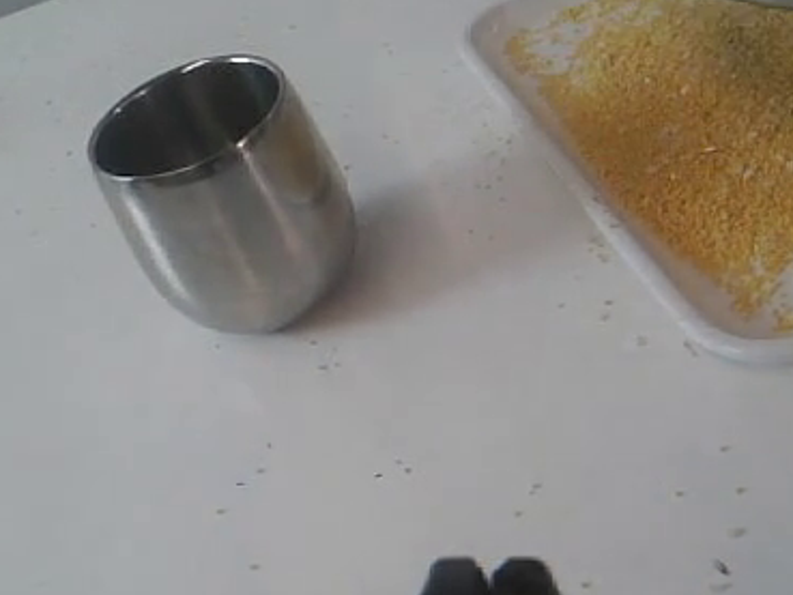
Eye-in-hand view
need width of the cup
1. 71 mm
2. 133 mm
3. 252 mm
1
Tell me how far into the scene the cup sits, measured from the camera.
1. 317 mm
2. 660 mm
1
